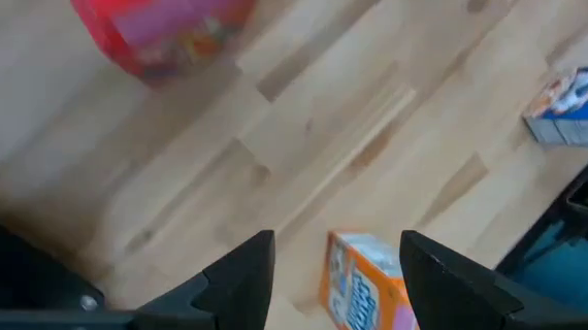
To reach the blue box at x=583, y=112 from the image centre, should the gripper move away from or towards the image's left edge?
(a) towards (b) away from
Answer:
(b)
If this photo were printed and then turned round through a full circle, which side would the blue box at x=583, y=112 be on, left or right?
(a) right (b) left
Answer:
(a)
